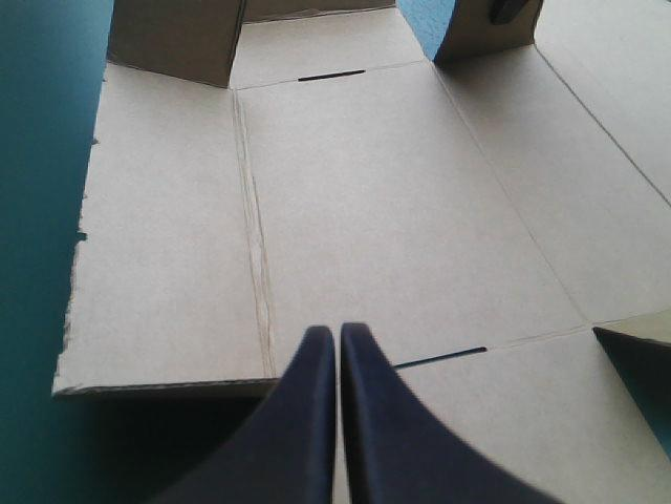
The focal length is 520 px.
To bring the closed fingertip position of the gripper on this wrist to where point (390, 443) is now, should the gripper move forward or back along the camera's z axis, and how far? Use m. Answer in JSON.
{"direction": "back", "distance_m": 0.049}

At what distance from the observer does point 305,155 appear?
0.391 meters

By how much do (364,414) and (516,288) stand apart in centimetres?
25.0

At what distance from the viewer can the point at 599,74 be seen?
1.458 ft

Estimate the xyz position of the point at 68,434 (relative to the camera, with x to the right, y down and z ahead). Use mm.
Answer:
(-131, 104, 261)

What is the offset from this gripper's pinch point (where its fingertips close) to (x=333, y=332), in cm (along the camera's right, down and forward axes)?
(0.0, 2.5, 15.7)

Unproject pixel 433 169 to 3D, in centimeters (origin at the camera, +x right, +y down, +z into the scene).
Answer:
(7.4, -4.1, 37.7)

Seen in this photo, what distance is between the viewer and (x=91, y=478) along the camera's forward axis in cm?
24.7

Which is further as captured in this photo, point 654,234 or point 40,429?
point 654,234

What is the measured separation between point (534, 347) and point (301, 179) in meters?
0.189

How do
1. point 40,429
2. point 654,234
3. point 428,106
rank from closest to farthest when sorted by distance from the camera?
point 40,429, point 654,234, point 428,106

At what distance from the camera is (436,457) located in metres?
0.067

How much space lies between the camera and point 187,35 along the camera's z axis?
1.275 feet

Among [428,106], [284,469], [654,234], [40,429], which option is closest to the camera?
[284,469]

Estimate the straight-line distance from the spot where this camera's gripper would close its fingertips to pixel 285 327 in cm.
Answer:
18.0

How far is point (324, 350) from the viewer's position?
4.01 inches

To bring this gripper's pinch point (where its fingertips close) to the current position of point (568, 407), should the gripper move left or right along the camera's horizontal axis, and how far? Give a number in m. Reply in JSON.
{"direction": "right", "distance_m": 0.116}

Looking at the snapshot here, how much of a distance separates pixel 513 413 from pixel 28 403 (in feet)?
0.814

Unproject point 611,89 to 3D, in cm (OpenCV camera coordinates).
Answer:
(23.0, -11.2, 42.9)

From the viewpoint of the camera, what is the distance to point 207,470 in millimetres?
66

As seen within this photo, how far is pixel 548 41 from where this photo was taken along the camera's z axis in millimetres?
481

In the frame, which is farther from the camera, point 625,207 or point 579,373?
point 625,207

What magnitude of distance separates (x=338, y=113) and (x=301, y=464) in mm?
378

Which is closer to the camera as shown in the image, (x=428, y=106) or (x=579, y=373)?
(x=579, y=373)

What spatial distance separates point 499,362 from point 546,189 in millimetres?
141

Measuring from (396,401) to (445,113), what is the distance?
365 millimetres

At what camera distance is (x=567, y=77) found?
1.457ft
